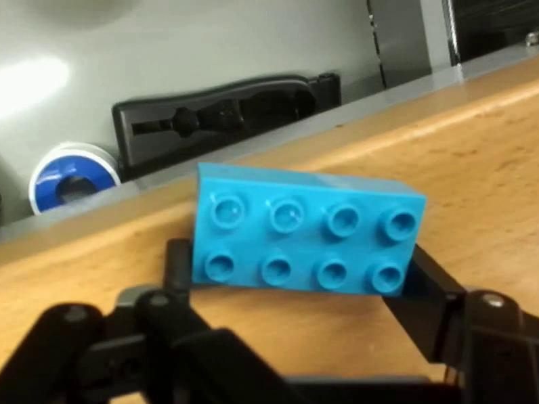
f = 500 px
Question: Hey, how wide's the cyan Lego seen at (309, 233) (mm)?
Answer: approx. 34mm

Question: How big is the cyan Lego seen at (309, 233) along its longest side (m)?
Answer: approx. 0.062m

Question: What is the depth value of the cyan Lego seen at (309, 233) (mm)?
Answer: approx. 141mm

